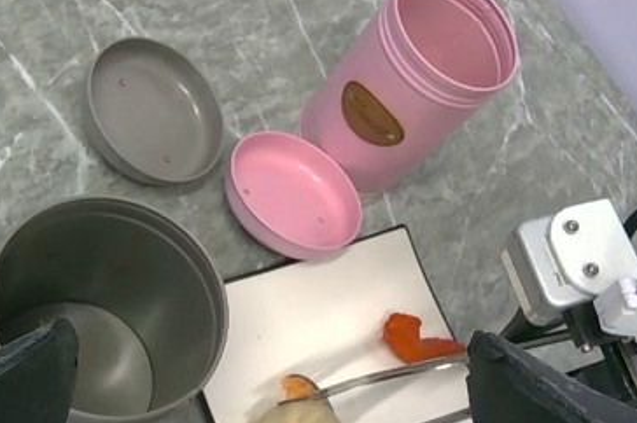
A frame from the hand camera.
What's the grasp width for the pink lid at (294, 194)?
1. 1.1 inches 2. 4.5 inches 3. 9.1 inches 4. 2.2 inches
2. 4.5 inches

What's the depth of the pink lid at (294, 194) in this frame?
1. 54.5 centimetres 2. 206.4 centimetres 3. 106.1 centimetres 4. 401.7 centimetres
1. 54.5 centimetres

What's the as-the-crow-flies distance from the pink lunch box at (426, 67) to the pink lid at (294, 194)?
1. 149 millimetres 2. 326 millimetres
1. 149 millimetres

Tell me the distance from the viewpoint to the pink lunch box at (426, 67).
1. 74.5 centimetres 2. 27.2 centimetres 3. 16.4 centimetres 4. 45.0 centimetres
4. 45.0 centimetres

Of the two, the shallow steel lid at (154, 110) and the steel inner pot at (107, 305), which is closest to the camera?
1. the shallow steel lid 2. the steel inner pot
2. the steel inner pot

